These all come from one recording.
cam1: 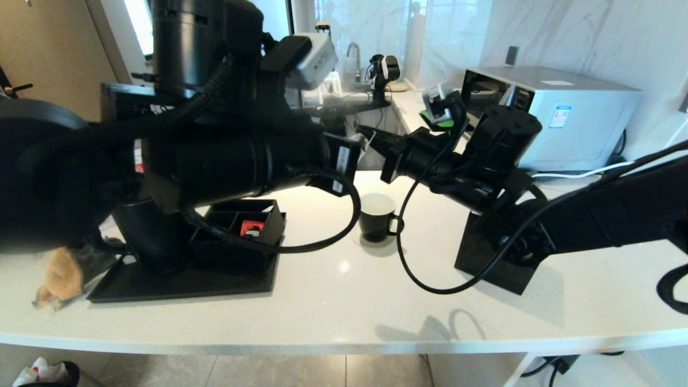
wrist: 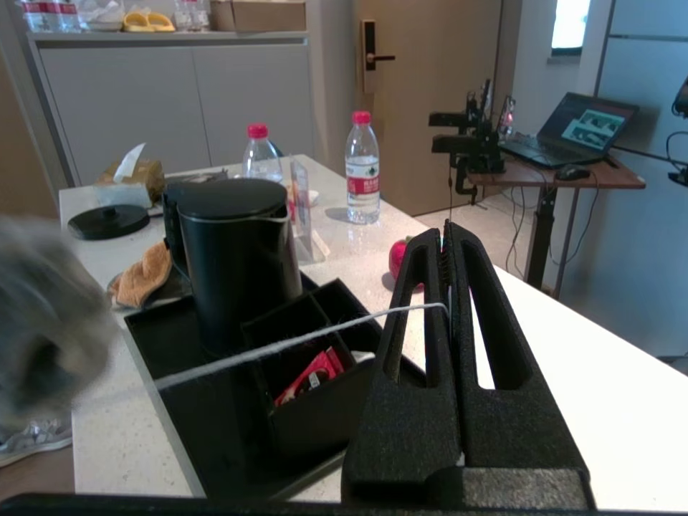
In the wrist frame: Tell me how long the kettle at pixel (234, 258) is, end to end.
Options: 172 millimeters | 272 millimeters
172 millimeters
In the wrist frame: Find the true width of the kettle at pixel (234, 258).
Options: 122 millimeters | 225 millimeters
122 millimeters
